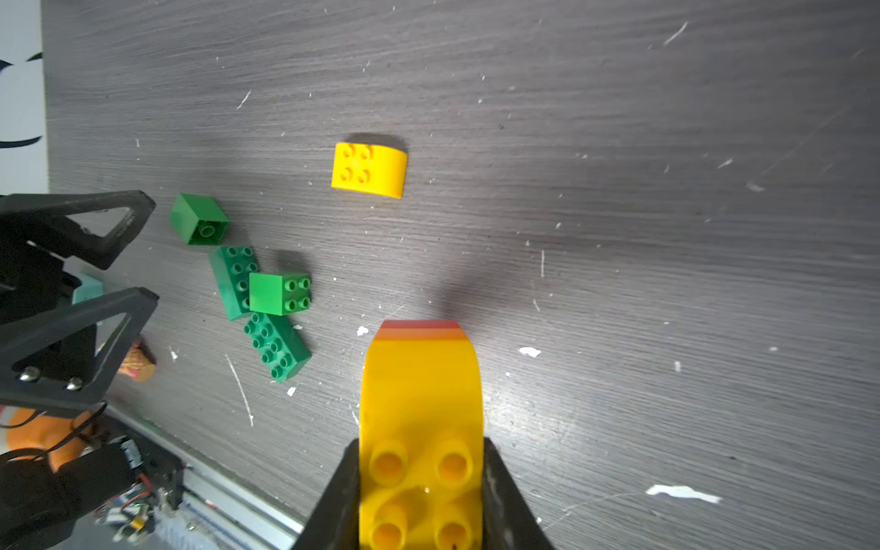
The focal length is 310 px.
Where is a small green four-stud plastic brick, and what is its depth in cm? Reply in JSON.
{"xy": [200, 222], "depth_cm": 30.9}
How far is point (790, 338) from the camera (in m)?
0.158
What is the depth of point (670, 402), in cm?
18.1
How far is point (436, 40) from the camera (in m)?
0.224
